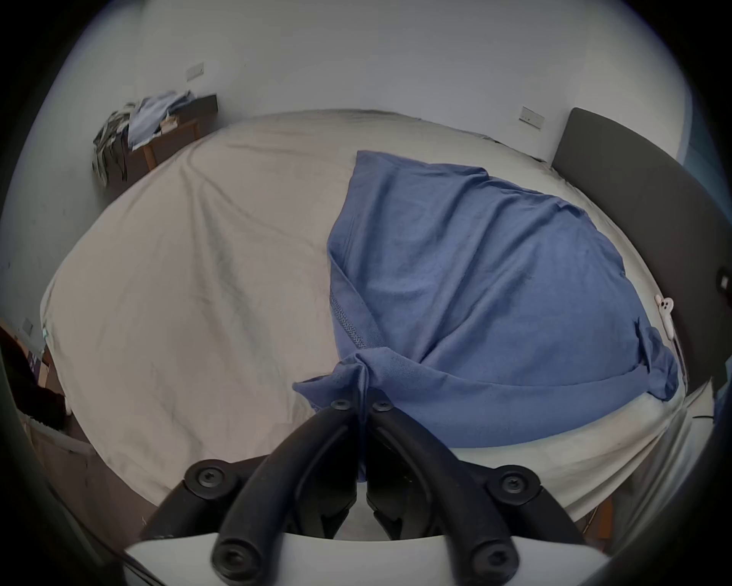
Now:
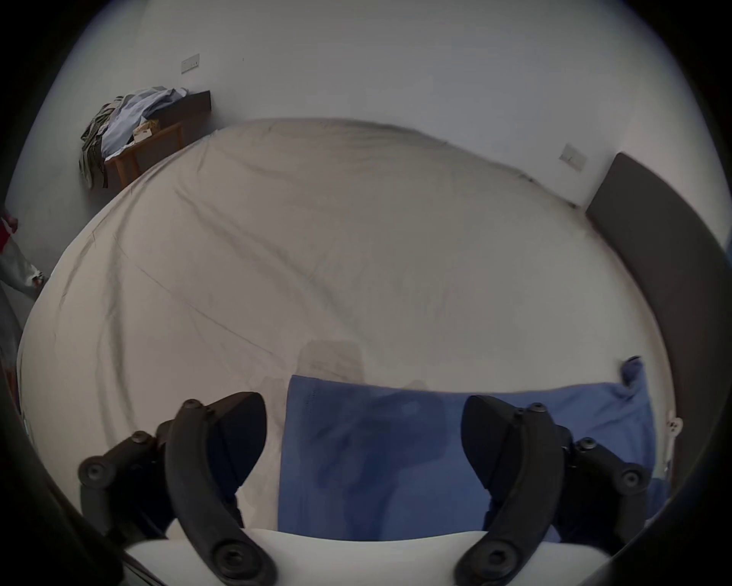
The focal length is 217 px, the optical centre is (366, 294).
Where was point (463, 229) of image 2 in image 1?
[424, 148]
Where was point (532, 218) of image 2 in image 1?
[484, 153]
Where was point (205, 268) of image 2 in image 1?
[279, 158]
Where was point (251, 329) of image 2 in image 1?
[316, 166]
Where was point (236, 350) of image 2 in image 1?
[310, 171]
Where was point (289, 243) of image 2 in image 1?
[326, 149]
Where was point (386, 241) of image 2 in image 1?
[378, 149]
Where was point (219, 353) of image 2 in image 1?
[300, 172]
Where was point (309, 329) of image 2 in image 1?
[346, 165]
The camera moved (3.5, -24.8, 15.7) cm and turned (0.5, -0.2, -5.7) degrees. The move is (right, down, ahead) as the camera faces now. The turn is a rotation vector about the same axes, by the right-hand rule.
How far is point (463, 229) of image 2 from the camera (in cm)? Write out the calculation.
In image 1: (424, 148)
Lens distortion: too large to triangulate
Depth: about 30.7 cm
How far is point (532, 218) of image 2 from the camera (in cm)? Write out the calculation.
In image 1: (484, 153)
Lens distortion: too large to triangulate
Depth: about 42.2 cm
